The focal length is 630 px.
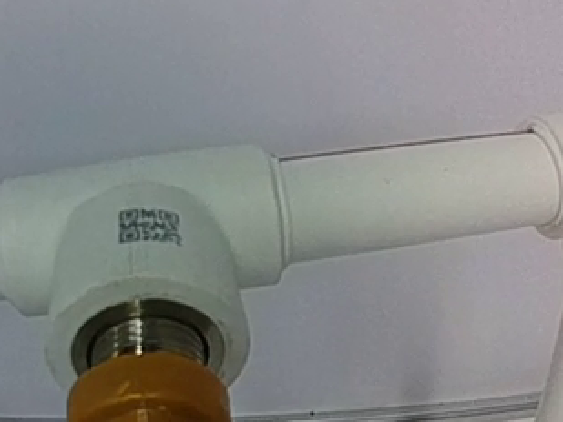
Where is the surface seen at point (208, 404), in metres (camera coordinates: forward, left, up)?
(0.093, 0.011, -0.030)

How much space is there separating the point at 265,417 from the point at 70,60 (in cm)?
38.2

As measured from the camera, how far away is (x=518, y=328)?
0.562 metres

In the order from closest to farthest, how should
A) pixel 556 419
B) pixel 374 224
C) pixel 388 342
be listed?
pixel 374 224 → pixel 556 419 → pixel 388 342

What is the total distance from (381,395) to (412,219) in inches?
19.39

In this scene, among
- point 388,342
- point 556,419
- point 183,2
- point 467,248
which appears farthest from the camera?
point 388,342

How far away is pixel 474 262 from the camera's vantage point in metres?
0.525

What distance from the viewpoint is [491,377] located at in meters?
0.590

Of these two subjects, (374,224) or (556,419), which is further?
(556,419)

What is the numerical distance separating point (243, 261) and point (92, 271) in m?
0.036

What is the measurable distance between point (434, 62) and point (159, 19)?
198mm

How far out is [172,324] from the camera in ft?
0.340

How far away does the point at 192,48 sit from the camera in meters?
0.429

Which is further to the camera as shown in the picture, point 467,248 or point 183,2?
point 467,248

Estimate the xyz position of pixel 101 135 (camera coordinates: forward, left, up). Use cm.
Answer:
(45.5, 13.4, 5.8)

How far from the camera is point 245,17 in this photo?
0.420m

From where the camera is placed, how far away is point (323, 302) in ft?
1.763

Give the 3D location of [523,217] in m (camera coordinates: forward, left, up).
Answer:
(0.146, -0.059, -0.001)

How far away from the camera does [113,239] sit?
112mm

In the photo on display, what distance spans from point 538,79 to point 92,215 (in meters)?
0.420

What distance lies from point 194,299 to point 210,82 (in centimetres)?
35.5

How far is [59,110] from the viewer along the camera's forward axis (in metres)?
0.443

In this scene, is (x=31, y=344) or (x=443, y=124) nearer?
(x=443, y=124)
